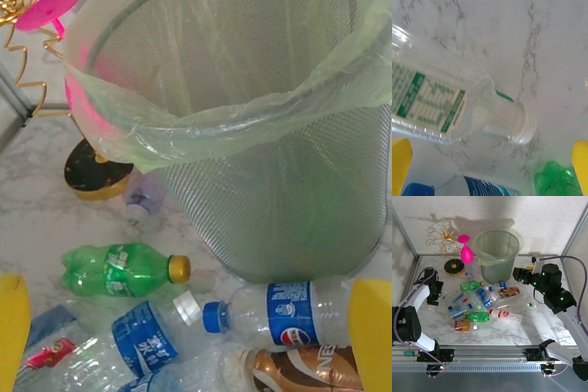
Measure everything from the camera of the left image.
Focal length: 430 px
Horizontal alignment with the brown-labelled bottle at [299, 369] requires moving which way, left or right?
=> right
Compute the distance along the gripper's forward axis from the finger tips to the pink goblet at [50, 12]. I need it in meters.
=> 0.381
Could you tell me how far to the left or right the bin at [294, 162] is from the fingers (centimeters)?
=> 7.2 right
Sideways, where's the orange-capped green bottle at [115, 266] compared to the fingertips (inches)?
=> 3.3 left
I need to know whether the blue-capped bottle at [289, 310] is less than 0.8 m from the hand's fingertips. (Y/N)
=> Y
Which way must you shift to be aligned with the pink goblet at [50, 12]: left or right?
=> left
